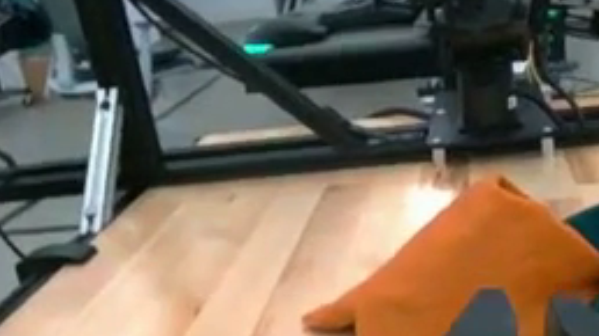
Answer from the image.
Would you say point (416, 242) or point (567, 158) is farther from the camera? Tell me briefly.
Between point (416, 242) and point (567, 158), the more distant from the lens is point (567, 158).

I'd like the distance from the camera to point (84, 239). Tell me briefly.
In this image, the depth of point (84, 239) is roughly 28.5 in.

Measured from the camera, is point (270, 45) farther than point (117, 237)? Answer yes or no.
yes

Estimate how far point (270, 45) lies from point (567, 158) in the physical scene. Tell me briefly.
Taking depth into account, point (567, 158) and point (270, 45) are 23.6 in apart.

